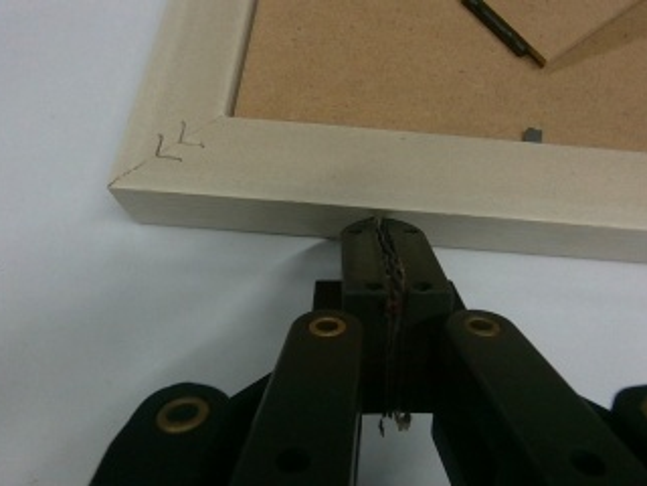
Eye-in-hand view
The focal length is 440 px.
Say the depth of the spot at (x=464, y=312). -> approx. 75 millimetres
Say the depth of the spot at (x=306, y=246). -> approx. 118 millimetres
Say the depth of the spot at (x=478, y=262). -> approx. 117 millimetres
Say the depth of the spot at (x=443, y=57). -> approx. 147 millimetres
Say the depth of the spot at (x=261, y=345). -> approx. 107 millimetres
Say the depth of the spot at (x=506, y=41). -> approx. 149 millimetres
